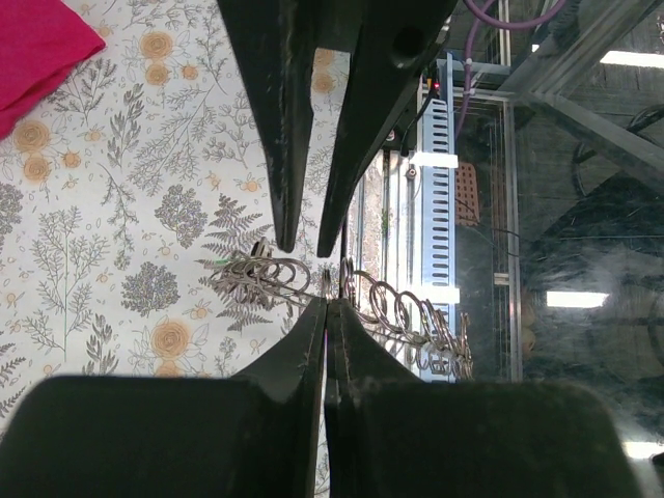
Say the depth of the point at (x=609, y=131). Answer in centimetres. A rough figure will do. 53 cm.
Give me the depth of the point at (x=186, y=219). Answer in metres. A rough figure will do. 0.46 m.
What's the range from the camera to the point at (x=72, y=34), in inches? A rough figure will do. 19 in.
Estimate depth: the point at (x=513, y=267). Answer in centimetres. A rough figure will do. 48 cm.
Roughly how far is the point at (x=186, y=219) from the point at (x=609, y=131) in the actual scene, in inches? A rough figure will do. 22 in.
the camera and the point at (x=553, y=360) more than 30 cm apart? Yes.
